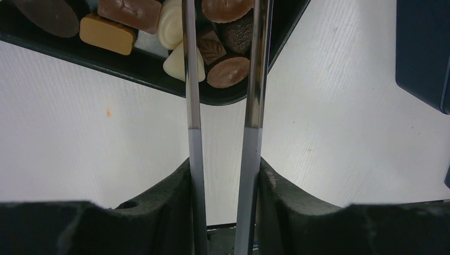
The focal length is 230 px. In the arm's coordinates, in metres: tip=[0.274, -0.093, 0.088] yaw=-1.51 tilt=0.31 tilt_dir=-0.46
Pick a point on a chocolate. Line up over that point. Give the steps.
Chocolate: at (222, 10)
Spot straight below the gripper: (225, 157)
Offset right in the image ≈ 0.008 m
Offset up in the image ≈ 0.078 m
Image right, in the arm's axes = (cos(yaw), sin(yaw)) = (cos(-1.51), sin(-1.51)) = (0.061, -0.998)
Image up, in the arm's axes = (-sin(yaw), cos(yaw)) = (0.998, 0.061)
Move = offset right × image right + offset up × image up = 0.008 × (0.061, -0.998) + 0.078 × (0.998, 0.061) = (0.078, -0.003) m
Goal = tip + move = (0.274, -0.093) + (0.078, -0.003) = (0.352, -0.096) m
Distance to move = √(0.078² + (-0.003)²) = 0.078 m
Lined up already (within 0.02 m)? 0.078 ≥ 0.02, so no
